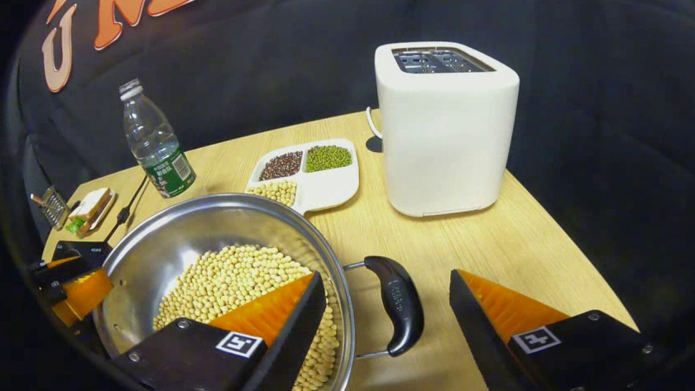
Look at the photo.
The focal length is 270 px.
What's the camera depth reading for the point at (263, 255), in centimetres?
The image puts the point at (263, 255) at a depth of 23.1 cm.
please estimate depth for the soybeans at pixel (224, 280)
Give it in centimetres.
The distance from the camera to the soybeans at pixel (224, 280) is 21.6 cm.
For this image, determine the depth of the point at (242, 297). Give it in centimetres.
The point at (242, 297) appears at a camera distance of 20.0 cm.
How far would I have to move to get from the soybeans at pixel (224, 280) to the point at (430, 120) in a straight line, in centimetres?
Measured in 3D, the distance from the soybeans at pixel (224, 280) to the point at (430, 120) is 23.5 cm.
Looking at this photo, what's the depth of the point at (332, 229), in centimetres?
The point at (332, 229) has a depth from the camera of 26.8 cm.
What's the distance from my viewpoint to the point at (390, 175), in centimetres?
The point at (390, 175) is at a depth of 23.0 cm.
